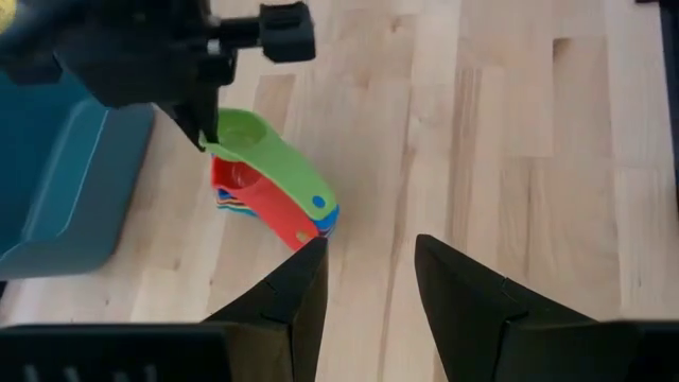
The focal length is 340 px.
Please determine how far apart the point at (137, 34) and the point at (146, 83) are. In cm, please. -> approximately 2.2 cm
Out of the point at (137, 34) and the point at (64, 160), which one is the farther away? -> the point at (64, 160)
Order the point at (146, 83) and the point at (494, 226) by distance to the camera: which is closest? -> the point at (146, 83)
How far away from the viewer does the point at (153, 300) sit (cm)? -> approximately 37.9 cm
Depth to the point at (72, 294), please. In cm, please. -> approximately 40.9 cm
Estimate the distance between the camera and the point at (284, 90). In cm, please. -> approximately 41.6 cm
How far from the point at (153, 300) is the point at (494, 226) (cm)? -> approximately 36.7 cm
